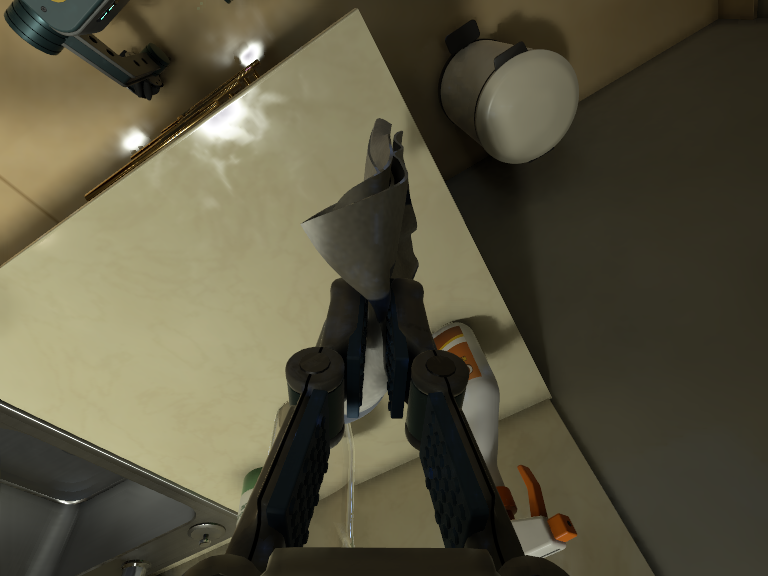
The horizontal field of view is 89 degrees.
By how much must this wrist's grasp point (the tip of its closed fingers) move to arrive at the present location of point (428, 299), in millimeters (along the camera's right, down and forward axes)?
(59, 1, 363)

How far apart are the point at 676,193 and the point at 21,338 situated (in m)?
1.127

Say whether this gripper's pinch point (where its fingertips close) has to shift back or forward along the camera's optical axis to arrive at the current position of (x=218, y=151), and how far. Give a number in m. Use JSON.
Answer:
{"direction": "forward", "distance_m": 0.224}

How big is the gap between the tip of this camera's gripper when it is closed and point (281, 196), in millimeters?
295

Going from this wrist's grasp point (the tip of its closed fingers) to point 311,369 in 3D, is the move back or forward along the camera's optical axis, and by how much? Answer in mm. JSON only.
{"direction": "back", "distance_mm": 38}

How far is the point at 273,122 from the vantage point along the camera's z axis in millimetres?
352

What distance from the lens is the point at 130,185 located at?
0.366 metres

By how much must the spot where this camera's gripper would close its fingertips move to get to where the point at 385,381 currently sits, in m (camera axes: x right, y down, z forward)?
(0.003, 0.020, 0.007)

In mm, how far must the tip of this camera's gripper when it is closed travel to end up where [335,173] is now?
285

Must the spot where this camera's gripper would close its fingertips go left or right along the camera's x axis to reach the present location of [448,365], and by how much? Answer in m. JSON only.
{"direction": "right", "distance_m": 0.019}

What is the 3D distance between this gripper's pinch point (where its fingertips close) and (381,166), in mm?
64

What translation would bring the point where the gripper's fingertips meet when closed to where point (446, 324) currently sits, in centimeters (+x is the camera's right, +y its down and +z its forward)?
(8.7, 3.5, 39.3)

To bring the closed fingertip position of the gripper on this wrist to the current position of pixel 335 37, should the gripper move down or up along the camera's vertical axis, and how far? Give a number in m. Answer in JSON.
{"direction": "up", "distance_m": 0.219}

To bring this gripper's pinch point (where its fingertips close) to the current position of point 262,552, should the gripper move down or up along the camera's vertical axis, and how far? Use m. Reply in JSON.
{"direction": "down", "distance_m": 0.033}

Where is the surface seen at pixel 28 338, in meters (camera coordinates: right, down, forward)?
(-0.405, 0.058, 0.446)

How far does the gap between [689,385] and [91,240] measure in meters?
0.786

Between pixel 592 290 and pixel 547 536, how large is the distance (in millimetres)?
564

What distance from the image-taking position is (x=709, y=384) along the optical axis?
1.849ft

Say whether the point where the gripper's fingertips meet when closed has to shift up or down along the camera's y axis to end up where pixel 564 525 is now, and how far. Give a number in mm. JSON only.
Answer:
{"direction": "down", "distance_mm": 179}

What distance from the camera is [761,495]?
461mm
